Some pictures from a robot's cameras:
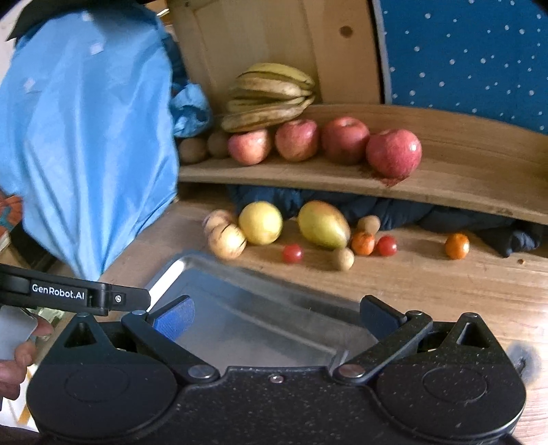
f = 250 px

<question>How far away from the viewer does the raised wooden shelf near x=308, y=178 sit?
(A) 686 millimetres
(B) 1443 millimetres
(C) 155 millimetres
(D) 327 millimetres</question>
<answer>(D)</answer>
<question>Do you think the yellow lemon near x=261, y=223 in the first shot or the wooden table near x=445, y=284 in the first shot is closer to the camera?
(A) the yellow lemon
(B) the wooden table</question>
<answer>(B)</answer>
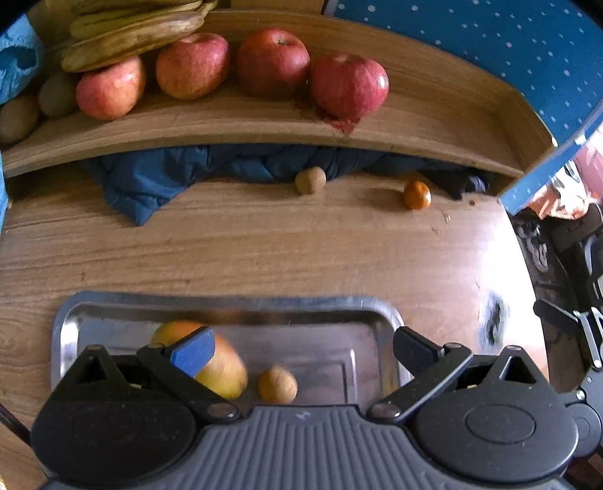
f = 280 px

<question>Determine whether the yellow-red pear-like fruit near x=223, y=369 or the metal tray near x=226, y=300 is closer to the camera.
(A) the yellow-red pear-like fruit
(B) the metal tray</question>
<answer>(A)</answer>
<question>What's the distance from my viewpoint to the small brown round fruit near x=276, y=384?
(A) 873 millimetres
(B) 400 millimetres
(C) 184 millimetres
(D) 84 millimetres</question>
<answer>(C)</answer>
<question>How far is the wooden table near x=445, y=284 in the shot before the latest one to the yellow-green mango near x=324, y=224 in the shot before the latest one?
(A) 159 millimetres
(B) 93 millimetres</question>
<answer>(A)</answer>
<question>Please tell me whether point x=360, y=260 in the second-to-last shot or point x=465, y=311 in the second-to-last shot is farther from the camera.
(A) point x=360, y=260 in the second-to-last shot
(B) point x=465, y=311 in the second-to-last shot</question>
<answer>(A)</answer>
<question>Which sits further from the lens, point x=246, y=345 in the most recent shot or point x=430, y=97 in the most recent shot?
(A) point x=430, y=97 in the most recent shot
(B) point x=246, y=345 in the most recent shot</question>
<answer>(A)</answer>
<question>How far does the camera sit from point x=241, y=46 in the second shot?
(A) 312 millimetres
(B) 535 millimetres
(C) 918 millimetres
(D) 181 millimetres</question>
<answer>(D)</answer>
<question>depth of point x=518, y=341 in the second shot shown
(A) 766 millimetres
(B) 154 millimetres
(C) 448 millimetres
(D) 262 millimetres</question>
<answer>(D)</answer>
